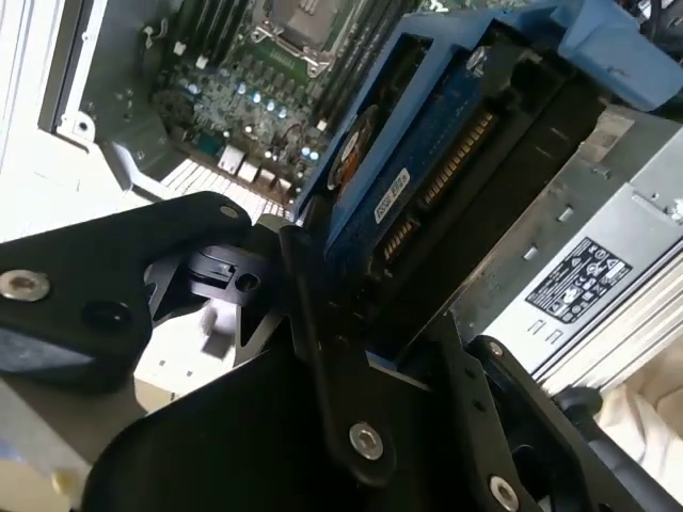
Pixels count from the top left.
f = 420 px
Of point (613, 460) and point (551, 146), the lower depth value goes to point (551, 146).
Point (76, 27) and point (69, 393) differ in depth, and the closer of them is point (69, 393).
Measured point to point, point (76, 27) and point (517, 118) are 25.6 cm apart.
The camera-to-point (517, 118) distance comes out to 8.3 cm.
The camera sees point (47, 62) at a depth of 23.9 cm.
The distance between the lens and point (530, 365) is 35.0 cm.
